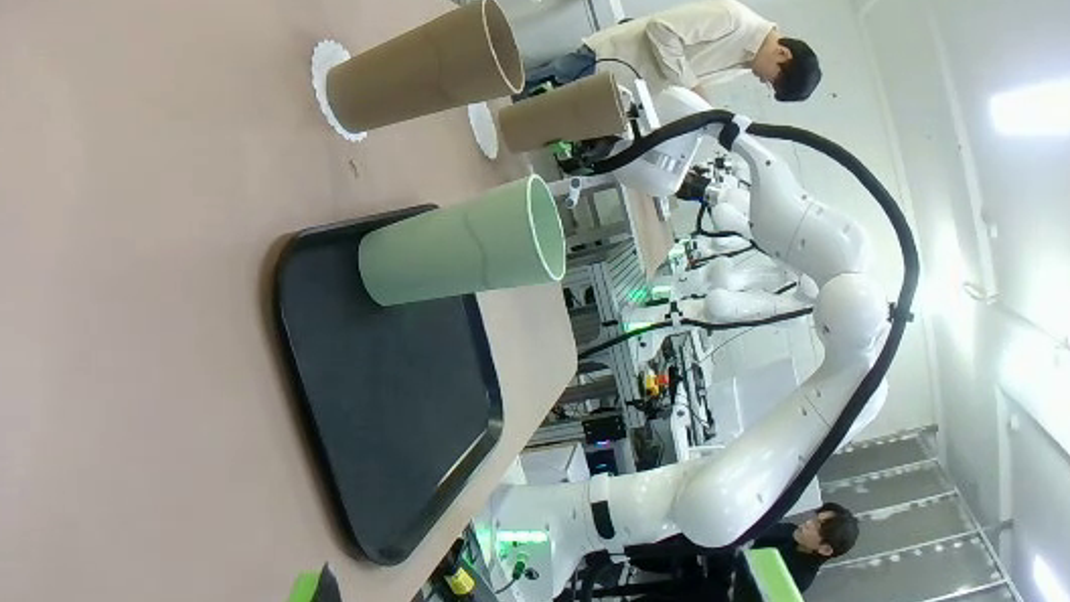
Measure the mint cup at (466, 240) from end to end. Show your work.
Real size ~ 17.0 cm
Edge pixels: (359, 258), (559, 225)
Size in pixels = sqrt((559 - 359)**2 + (258 - 225)**2) = 203 px
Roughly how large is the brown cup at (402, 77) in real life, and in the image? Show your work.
Real size ~ 16.7 cm
Edge pixels: (331, 101), (514, 40)
Size in pixels = sqrt((514 - 331)**2 + (101 - 40)**2) = 193 px
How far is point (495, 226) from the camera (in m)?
0.55
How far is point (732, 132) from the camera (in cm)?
107.9
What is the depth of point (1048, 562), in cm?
309.2
